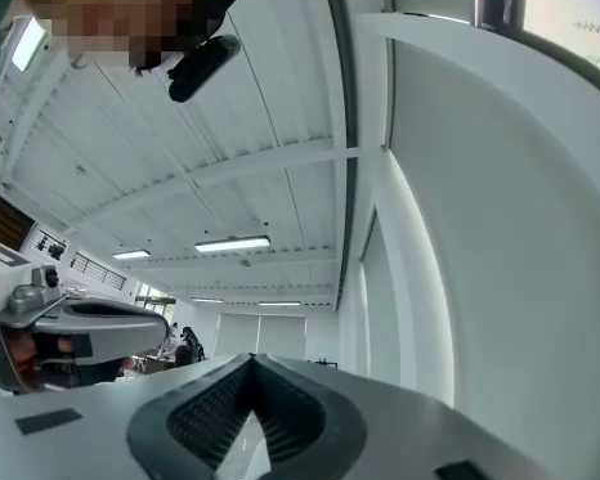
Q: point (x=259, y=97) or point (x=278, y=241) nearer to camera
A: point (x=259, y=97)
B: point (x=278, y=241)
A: A
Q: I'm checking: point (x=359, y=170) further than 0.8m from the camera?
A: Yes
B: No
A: A
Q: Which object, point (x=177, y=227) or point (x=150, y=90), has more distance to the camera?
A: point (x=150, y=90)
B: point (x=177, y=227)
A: B
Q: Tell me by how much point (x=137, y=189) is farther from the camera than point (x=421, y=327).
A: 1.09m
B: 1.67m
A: A
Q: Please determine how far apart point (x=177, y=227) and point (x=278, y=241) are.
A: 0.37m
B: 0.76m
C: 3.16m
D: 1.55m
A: D
